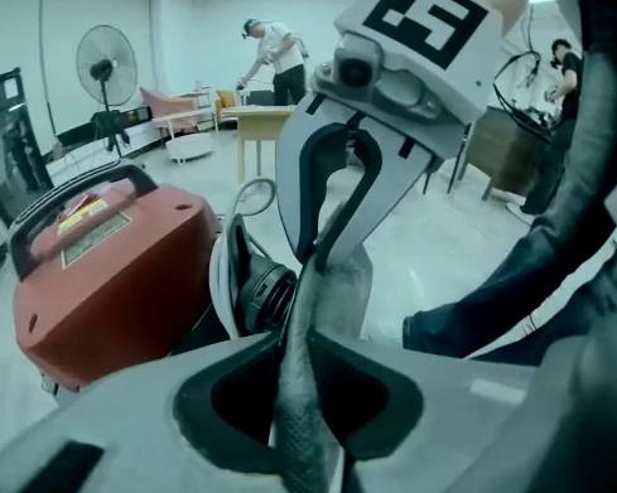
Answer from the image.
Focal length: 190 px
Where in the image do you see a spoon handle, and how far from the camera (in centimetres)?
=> I don't see a spoon handle.
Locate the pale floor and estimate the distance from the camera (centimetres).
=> column 444, row 237, 87.1 centimetres
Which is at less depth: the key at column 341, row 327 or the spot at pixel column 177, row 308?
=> I don't see a key.
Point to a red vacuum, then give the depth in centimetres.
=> column 123, row 280, 7.2 centimetres
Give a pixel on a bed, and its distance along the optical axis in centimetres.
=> I don't see a bed.
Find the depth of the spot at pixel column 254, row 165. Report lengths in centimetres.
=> around 139.4 centimetres
